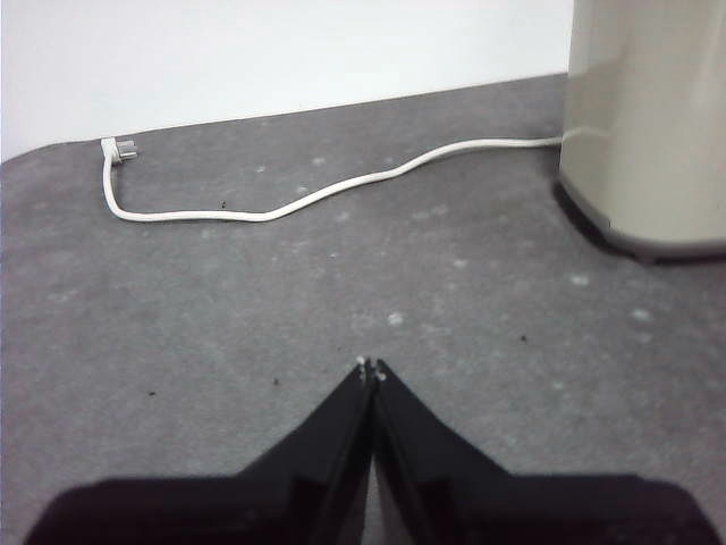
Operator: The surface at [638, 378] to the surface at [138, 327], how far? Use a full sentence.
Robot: Taking depth into account, the surface at [638, 378] and the surface at [138, 327] are 313 mm apart.
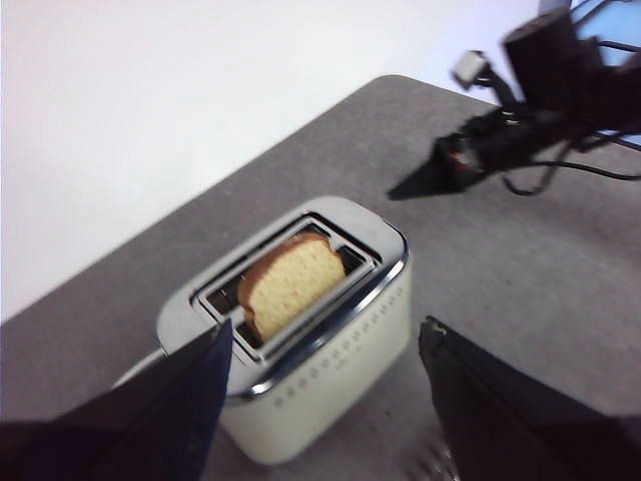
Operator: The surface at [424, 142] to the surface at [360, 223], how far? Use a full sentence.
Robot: Taking depth into account, the surface at [424, 142] and the surface at [360, 223] are 447 mm apart.
